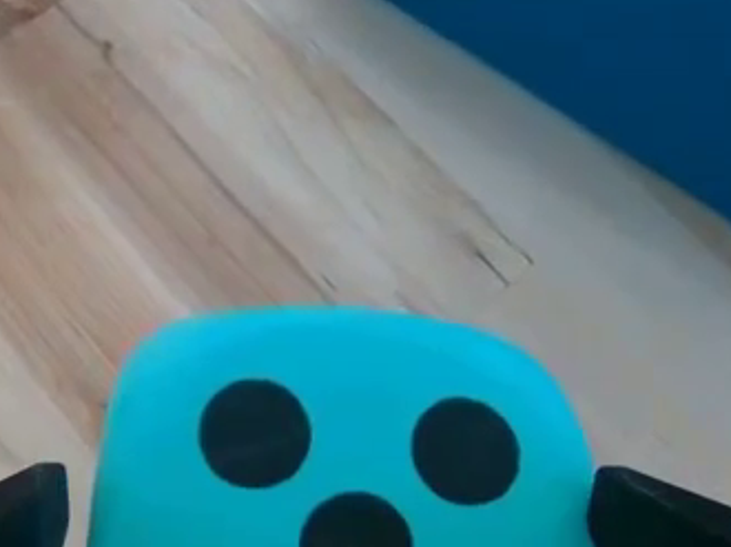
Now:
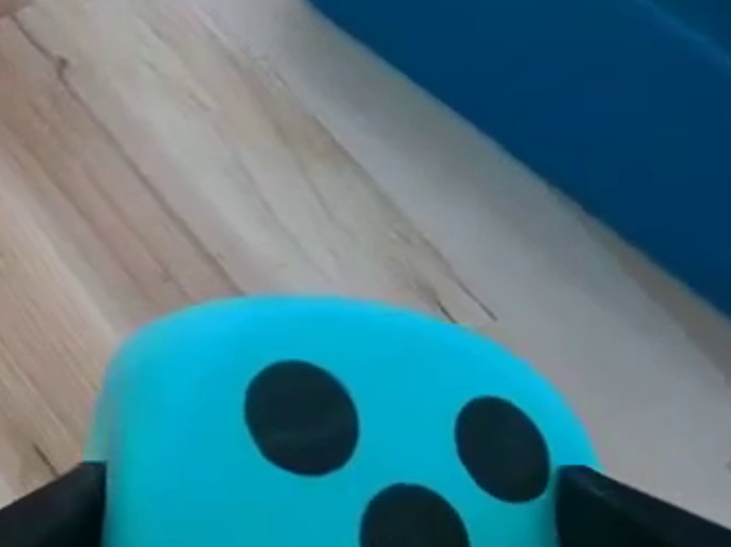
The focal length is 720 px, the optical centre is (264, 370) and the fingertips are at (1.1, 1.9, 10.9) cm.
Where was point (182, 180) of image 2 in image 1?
[225, 148]
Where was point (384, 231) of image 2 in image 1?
[420, 184]
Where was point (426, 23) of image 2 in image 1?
out of view
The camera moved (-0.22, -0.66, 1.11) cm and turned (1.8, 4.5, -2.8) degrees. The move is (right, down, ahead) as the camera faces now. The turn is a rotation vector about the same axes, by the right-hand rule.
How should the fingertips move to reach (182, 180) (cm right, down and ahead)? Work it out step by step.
In image 1: (225, 148)
Lens distortion: small
With the camera's turn undone = (225, 148) rotated by (-1.8, -4.5, 2.8) degrees = (179, 168)
Disparity in y = 168 - 180 = -12 px
Pixels from centre = 168 - 370 = -202 px
Depth = (focal length * move down - pixels from centre * move ahead) / disparity = (720 * (-0.66) - (-202) * 1.11) / (-12) = (-475.2 - (-224.22)) / (-12) = -250.98 / (-12) = 20.9 cm
Right of the camera = (x - centre x) * depth / focal length = (182 - 264) * 20.9 / 720 = -2.4 cm
Down from the camera = (y - centre y) * depth / focal length = (180 - 370) * 20.9 / 720 = -5.5 cm
Offset = (right, down, depth) - fingertips = (-2.4, -5.5, 20.9) - (1.1, 1.9, 10.9) = (-3.5, -7.4, 10.0) cm
Would closing now pinch that exact spot? no
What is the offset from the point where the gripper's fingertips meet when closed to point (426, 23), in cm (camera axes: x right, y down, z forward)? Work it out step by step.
In image 1: out of view, so can't triangulate
Estimated depth ≈ 20.1 cm
Right of the camera = (x - centre x) * depth / focal length = (426 - 264) * 20.1 / 720 = 4.5 cm
Down from the camera = (y - centre y) * depth / focal length = (23 - 370) * 20.1 / 720 = -9.7 cm
Offset = (right, down, depth) - fingertips = (4.5, -9.7, 20.1) - (1.1, 1.9, 10.9) = (3.4, -11.6, 9.2) cm
Would closing now pinch that exact spot? no
